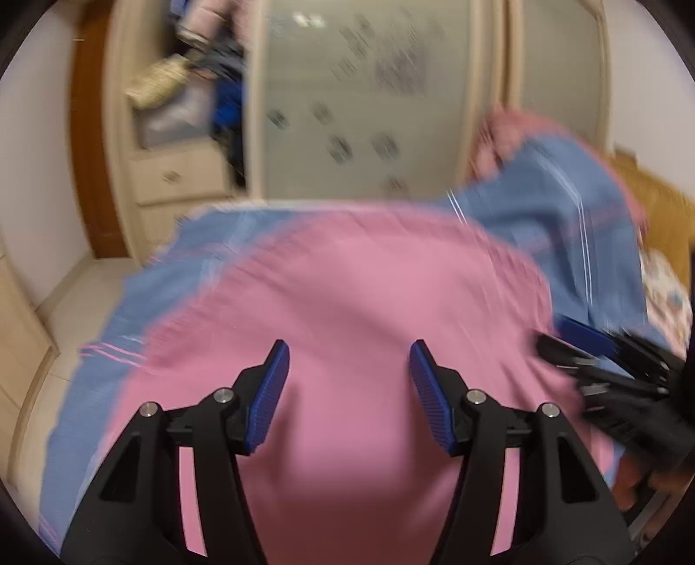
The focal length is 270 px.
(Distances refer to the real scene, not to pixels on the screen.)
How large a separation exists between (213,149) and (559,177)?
1.099m

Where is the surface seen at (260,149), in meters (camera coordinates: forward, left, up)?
(0.790, 0.291, 0.426)

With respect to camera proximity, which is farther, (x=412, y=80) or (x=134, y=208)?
(x=134, y=208)

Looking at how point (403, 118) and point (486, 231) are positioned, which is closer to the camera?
point (486, 231)

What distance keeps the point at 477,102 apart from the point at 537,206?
21.81 inches

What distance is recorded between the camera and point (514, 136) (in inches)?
24.47

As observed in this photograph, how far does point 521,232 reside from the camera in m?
0.562

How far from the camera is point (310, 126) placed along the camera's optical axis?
78.4 centimetres

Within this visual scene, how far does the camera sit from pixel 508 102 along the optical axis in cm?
78.7

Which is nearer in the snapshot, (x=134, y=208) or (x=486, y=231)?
(x=486, y=231)

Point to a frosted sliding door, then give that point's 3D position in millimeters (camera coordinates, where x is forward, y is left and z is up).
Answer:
(369, 100), at (757, -72, 593)

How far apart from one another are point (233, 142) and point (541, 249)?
996 millimetres

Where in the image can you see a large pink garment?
(360, 304)

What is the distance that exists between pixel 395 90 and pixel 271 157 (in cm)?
48.7

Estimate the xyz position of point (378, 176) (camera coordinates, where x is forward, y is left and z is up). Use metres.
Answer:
(0.916, -0.113, 0.365)

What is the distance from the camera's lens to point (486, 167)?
763 mm

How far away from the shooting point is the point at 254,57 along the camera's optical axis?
0.600 metres

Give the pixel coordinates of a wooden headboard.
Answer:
(660, 209)

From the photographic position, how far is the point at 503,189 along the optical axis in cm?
63.2

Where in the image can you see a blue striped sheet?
(577, 244)

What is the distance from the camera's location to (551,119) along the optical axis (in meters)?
0.820
